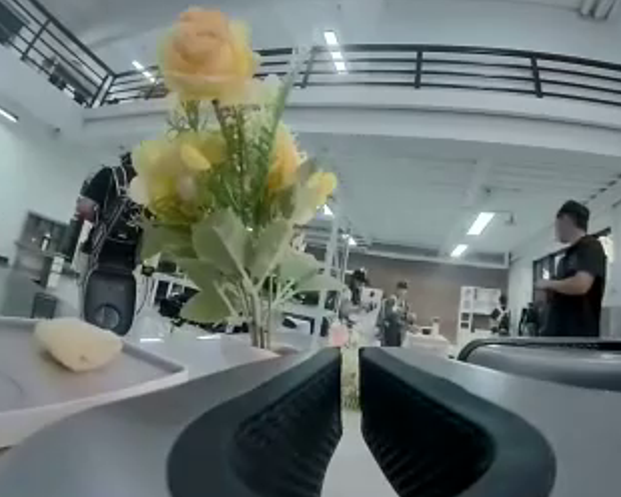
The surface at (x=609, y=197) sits 249.3 cm from the camera.
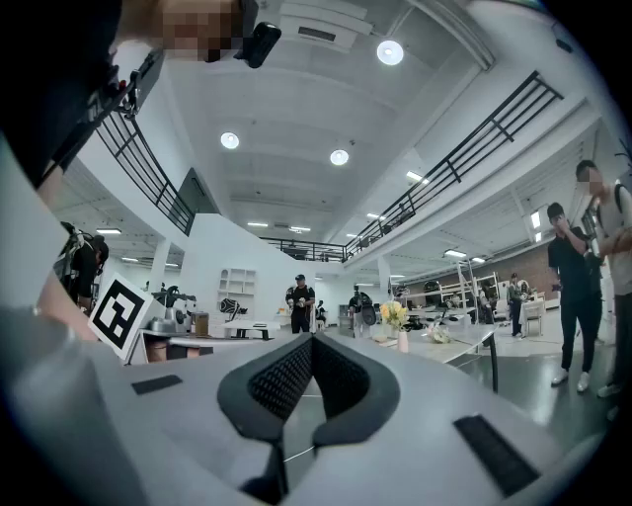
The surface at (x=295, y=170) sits 462.1 cm from the camera.
